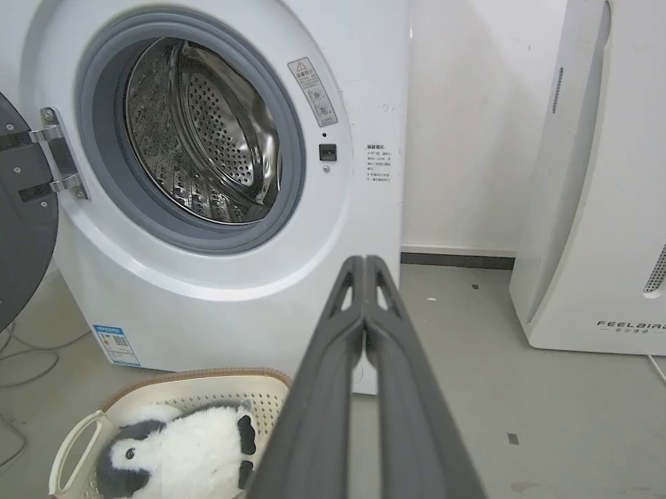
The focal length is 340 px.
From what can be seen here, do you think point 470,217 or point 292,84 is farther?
point 470,217

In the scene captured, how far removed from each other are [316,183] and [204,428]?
38.1 cm

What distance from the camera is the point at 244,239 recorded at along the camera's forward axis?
53.6cm

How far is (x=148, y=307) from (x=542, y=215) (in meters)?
0.77

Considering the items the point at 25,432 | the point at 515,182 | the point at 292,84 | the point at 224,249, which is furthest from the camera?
the point at 515,182

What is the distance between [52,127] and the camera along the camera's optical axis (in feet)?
1.65

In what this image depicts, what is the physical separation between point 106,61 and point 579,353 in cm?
99.5

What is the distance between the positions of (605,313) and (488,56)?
608mm

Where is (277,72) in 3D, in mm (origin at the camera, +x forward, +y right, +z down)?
(407, -65, -212)

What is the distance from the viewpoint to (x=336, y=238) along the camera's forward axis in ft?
1.59

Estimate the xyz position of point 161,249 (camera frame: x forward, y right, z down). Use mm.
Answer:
(583, -283, -1)

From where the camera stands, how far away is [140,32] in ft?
1.38

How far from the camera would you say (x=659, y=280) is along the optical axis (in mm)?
559

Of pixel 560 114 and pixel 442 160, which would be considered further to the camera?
pixel 442 160

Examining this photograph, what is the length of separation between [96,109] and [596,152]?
2.430ft

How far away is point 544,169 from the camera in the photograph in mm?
644

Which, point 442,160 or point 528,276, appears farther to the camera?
point 442,160

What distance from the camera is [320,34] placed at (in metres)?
0.36

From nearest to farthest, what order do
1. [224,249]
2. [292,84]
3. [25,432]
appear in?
[292,84] → [224,249] → [25,432]

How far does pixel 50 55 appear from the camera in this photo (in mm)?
460

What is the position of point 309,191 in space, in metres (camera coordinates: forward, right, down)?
(0.475, -0.033, -0.081)

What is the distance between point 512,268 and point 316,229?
0.75m

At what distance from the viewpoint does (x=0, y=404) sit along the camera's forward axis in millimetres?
719
